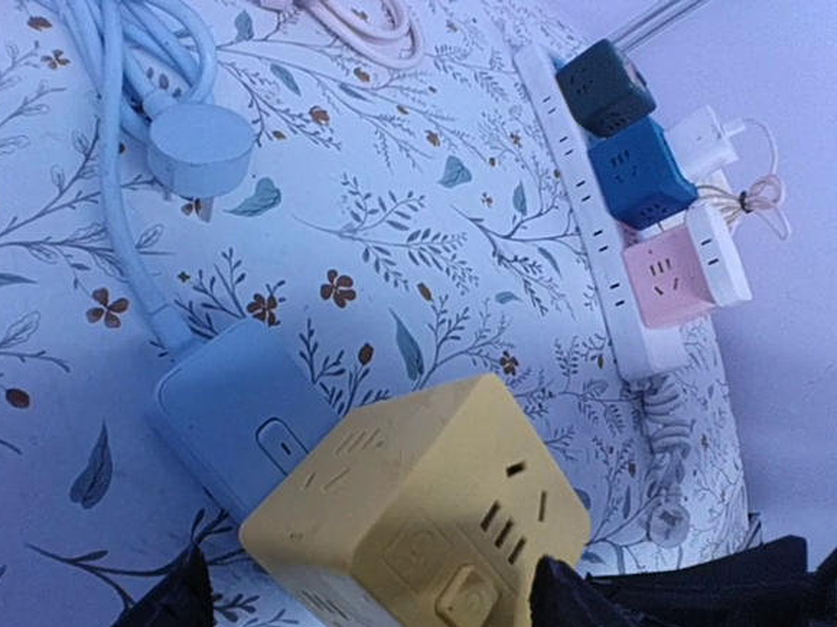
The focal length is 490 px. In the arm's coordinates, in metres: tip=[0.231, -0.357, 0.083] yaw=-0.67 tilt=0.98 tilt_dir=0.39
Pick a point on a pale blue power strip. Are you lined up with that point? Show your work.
Pale blue power strip: at (224, 418)
Going straight down, the gripper lands at: (373, 588)
Offset right in the image ≈ -0.019 m
Offset up in the image ≈ 0.042 m
Image right, in the arm's axes = (cos(yaw), sin(yaw)) = (cos(-0.67), sin(-0.67)) = (0.784, -0.621)
Image up, in the arm's axes = (-sin(yaw), cos(yaw)) = (0.621, 0.784)
Move = offset right × image right + offset up × image up = -0.019 × (0.784, -0.621) + 0.042 × (0.621, 0.784) = (0.011, 0.045) m
Target = tip + move = (0.231, -0.357) + (0.011, 0.045) = (0.242, -0.312) m
Distance to move = √(0.011² + 0.045²) = 0.046 m
Lined up (within 0.02 m)? 0.046 ≥ 0.02, so no
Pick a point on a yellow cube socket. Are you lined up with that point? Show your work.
Yellow cube socket: at (419, 534)
Going straight down, the gripper lands at: (373, 588)
Offset right in the image ≈ -0.001 m
Offset up in the image ≈ 0.012 m
Image right, in the arm's axes = (cos(yaw), sin(yaw)) = (cos(-0.67), sin(-0.67)) = (0.784, -0.621)
Image up, in the arm's axes = (-sin(yaw), cos(yaw)) = (0.621, 0.784)
Move = offset right × image right + offset up × image up = -0.001 × (0.784, -0.621) + 0.012 × (0.621, 0.784) = (0.007, 0.010) m
Target = tip + move = (0.231, -0.357) + (0.007, 0.010) = (0.238, -0.347) m
Distance to move = √(0.007² + 0.010²) = 0.012 m
Lined up (within 0.02 m)? 0.012 < 0.02, so yes
